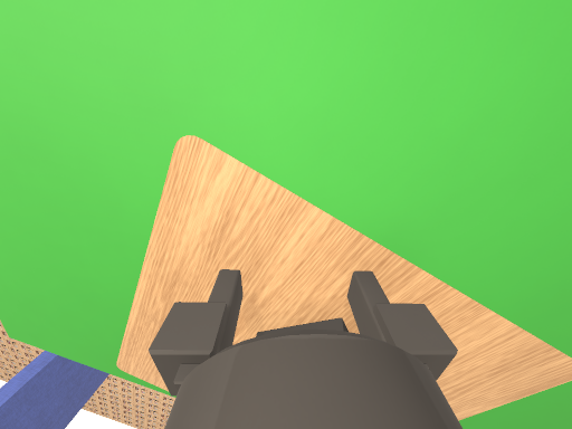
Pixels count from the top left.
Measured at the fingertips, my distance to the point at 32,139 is 18 centimeters.
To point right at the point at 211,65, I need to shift 4 centimeters to the left and 11 centimeters up.
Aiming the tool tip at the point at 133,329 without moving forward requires 15 centimeters to the left and 10 centimeters down.
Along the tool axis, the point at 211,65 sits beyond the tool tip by 3 centimeters.
